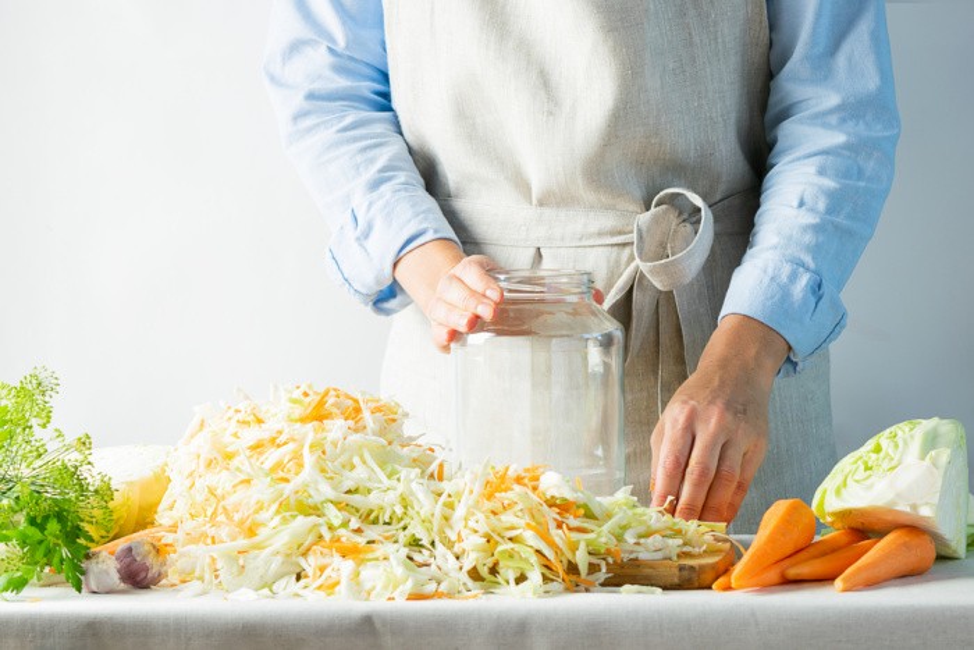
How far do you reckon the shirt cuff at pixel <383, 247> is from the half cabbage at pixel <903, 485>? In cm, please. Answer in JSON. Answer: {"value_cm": 66.5}
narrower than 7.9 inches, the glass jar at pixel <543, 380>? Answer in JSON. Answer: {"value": true}
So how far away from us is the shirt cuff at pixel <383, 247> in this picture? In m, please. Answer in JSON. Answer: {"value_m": 1.900}
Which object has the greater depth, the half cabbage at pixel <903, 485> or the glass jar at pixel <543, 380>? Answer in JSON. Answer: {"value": "glass jar"}
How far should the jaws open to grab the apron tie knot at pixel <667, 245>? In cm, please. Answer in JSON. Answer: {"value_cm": 8.1}
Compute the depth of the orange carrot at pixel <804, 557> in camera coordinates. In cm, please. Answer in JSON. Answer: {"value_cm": 137.6}
